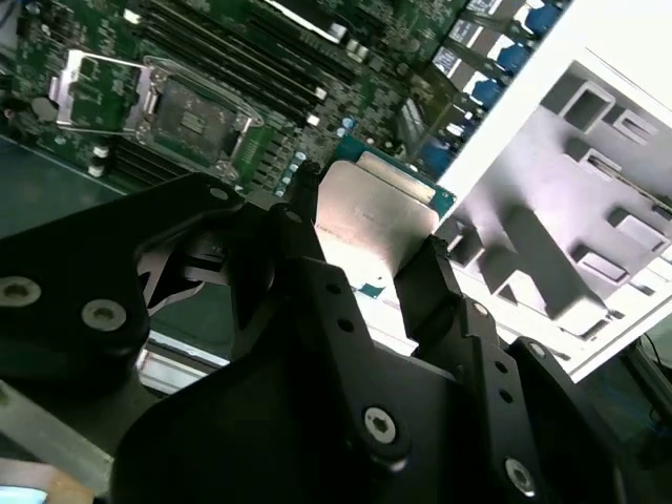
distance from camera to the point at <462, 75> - 32.4 cm
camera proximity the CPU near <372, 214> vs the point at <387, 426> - The point at <387, 426>
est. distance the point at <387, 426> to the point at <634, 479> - 5.6 cm
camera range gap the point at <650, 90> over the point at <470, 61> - 10.2 cm
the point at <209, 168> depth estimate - 37.1 cm
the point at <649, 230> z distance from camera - 38.7 cm
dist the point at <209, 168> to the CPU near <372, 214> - 26.7 cm
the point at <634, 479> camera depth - 8.0 cm
